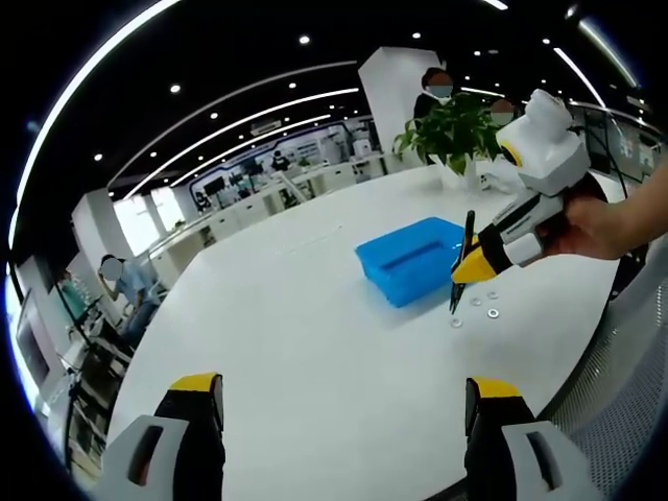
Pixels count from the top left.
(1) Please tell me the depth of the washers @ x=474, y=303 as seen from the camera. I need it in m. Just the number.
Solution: 0.249
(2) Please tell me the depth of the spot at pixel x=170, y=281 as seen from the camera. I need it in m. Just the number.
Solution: 2.331
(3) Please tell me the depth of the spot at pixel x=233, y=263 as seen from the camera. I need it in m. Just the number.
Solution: 0.632
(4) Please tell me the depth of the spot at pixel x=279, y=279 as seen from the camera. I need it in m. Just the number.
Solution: 0.455
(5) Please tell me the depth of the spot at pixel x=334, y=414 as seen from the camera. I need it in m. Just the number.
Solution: 0.184
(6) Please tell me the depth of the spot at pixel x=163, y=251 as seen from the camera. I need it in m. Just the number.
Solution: 2.170
